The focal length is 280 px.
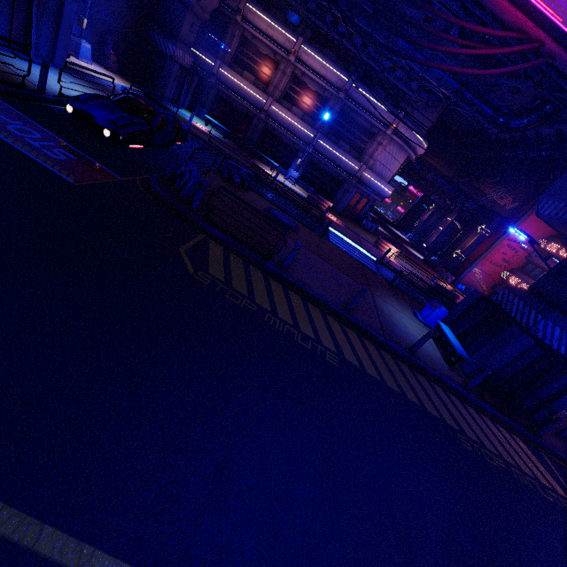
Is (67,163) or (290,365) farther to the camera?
(67,163)

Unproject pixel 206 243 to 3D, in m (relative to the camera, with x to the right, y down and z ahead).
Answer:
(-2.33, -1.22, 8.61)

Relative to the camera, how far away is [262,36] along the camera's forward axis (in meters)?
22.5

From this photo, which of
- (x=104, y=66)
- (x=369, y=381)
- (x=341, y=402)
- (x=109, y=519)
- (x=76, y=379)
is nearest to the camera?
(x=109, y=519)

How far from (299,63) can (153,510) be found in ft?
93.3

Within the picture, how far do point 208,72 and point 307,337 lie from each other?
26.3 m

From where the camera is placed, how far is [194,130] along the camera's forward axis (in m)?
19.9

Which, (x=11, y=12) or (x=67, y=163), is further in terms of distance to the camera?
(x=11, y=12)

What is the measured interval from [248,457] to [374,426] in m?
3.38

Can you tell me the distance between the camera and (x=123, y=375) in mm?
4121

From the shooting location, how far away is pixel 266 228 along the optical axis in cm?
1219

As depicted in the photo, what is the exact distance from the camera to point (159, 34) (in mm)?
20359

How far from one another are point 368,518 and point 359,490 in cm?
39

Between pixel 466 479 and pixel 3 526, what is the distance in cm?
837

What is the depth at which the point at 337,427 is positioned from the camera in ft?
18.7

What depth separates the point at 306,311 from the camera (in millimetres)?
8766

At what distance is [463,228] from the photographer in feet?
130

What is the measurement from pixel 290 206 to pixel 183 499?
17.5m

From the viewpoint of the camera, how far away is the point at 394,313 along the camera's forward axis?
12977 mm

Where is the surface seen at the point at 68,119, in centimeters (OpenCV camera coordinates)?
(-760, -581, 1002)

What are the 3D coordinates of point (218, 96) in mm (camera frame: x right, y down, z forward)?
(-5839, -16802, 25422)

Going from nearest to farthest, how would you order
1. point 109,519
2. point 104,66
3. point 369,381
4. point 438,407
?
1. point 109,519
2. point 369,381
3. point 438,407
4. point 104,66

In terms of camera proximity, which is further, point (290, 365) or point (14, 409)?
point (290, 365)
